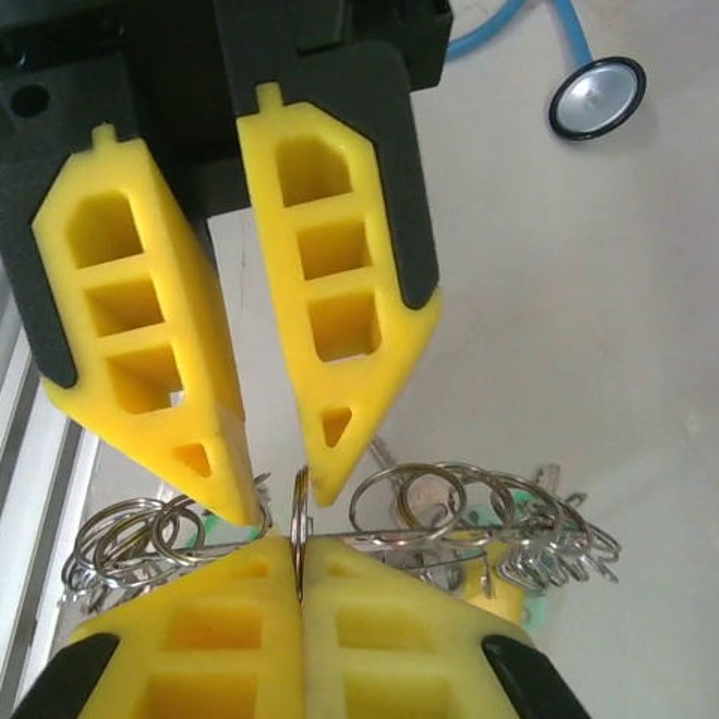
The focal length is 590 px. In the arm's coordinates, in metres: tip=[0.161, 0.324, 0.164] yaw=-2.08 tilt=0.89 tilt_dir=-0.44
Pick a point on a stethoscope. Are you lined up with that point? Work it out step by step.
Stethoscope: pixel (599, 96)
Going straight down, the gripper lands at: (334, 601)
Offset right in the image: about 0.142 m
Offset up in the image: about 0.235 m
Image right, in the arm's axes = (cos(yaw), sin(yaw)) = (cos(-2.08), sin(-2.08)) = (-0.487, -0.873)
Image up, in the arm's axes = (-sin(yaw), cos(yaw)) = (0.873, -0.487)
Move = offset right * image right + offset up * image up = 0.142 * (-0.487, -0.873) + 0.235 * (0.873, -0.487) = (0.136, -0.238) m
New position = tip + move = (0.161, 0.324) + (0.136, -0.238) = (0.297, 0.086) m
Distance to move = sqrt(0.136^2 + (-0.238)^2) = 0.274 m
Lined up (within 0.02 m)? 0.274 >= 0.02, so no
